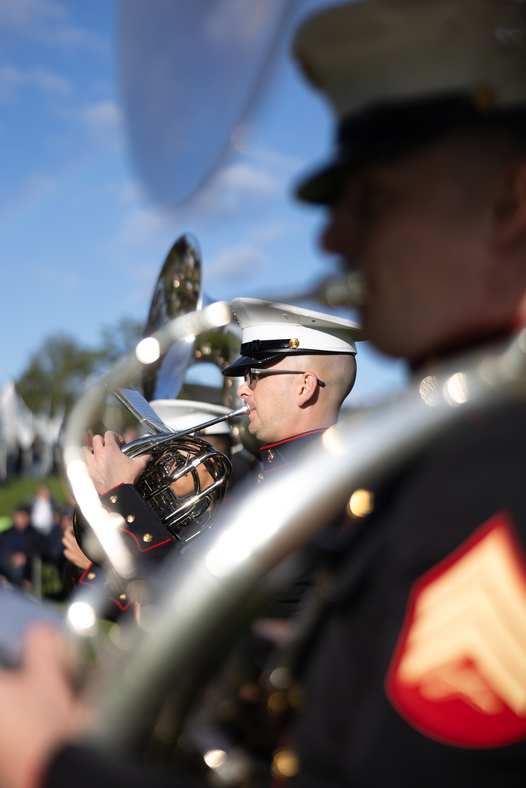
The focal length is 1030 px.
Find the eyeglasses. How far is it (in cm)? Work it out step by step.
Pixel: (273, 372)
Edge pixels: (244, 372), (322, 380)
Size in the image = sqrt((322 - 244)^2 + (380 - 372)^2) = 78 px
True size ≈ 16.8 cm
Distance = focal length * true size / size in the image = 1030 * 16.8 / 78 = 221.8 cm
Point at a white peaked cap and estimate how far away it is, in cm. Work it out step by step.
Pixel: (287, 333)
Edge pixels: (244, 333), (360, 333)
Size in the image = 360 - 244 = 116 px
True size ≈ 24.7 cm
Distance = focal length * true size / size in the image = 1030 * 24.7 / 116 = 219.3 cm
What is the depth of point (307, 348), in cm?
215.3
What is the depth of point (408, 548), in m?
1.14
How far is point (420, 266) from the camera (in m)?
1.21
